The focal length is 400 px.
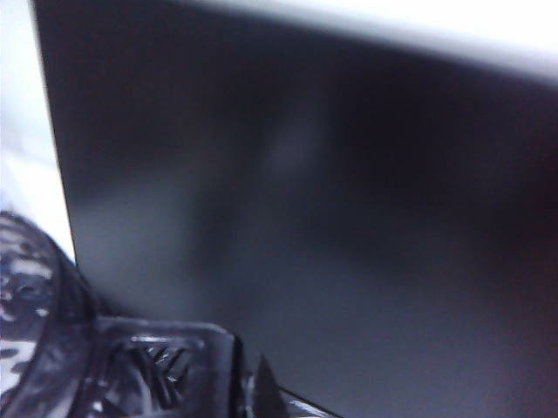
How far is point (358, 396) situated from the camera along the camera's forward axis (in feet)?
1.128

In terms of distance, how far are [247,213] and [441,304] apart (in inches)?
5.73

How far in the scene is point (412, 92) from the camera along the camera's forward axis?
0.205 m

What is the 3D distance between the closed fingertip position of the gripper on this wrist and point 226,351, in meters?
0.007

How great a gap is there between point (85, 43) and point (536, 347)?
357 millimetres

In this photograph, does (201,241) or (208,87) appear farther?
(201,241)

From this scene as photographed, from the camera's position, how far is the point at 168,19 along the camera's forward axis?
0.240 m

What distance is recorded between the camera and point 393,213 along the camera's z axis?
242 mm

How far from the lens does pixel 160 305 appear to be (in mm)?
396

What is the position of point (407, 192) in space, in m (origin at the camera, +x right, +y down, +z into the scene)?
(0.072, -0.009, 0.231)

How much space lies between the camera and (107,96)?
28.8cm

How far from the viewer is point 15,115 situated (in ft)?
2.027

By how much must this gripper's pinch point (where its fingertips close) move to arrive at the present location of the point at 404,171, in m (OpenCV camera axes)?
(0.077, -0.058, 0.131)

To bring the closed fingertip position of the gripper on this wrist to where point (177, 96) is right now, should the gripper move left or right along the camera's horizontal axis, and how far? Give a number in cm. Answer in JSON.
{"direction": "left", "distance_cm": 6.2}

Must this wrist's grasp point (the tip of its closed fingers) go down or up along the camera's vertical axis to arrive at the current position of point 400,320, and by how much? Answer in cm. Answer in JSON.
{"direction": "down", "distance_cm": 4.2}

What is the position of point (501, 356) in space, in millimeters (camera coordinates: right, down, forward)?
(144, 98, 263)

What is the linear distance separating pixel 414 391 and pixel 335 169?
0.195 metres

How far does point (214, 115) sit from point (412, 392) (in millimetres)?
259

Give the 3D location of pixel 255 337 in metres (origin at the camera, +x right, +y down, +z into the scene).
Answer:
(-0.025, 0.118, 0.360)

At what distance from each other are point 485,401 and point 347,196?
0.186 m

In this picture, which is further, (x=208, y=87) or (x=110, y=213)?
(x=110, y=213)

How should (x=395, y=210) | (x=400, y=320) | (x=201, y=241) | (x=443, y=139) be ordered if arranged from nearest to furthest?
(x=443, y=139) < (x=395, y=210) < (x=400, y=320) < (x=201, y=241)

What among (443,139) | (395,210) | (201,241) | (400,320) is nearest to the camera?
(443,139)

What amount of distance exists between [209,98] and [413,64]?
125mm

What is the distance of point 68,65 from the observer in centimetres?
28.9

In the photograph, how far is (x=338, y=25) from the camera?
0.666 ft

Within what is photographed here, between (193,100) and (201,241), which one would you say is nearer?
(193,100)
